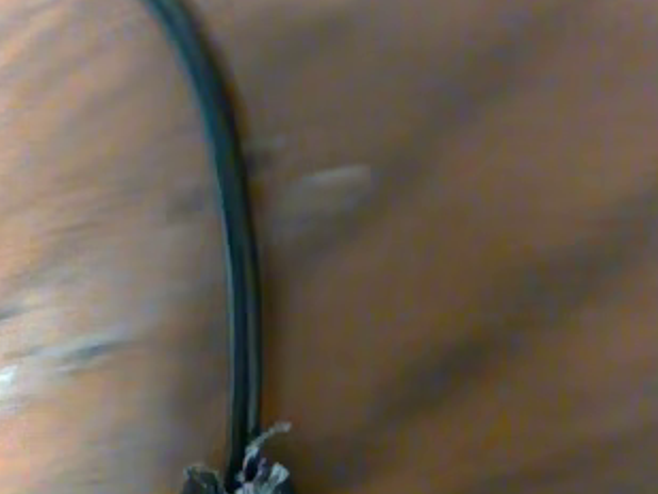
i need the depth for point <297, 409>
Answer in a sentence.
Point <297, 409> has a depth from the camera of 3.8 inches.

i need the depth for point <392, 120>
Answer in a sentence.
Point <392, 120> has a depth from the camera of 3.7 inches.

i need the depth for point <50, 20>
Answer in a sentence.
Point <50, 20> has a depth from the camera of 4.1 inches.

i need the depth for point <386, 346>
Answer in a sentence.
Point <386, 346> has a depth from the camera of 3.7 inches.

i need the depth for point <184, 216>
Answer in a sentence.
Point <184, 216> has a depth from the camera of 3.9 inches.

